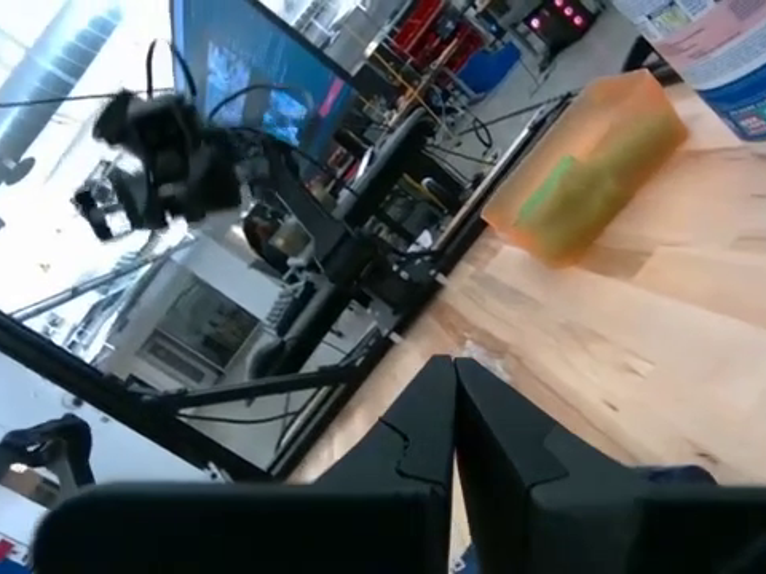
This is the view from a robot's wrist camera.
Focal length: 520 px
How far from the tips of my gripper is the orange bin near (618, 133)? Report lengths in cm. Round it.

I estimate 41 cm.

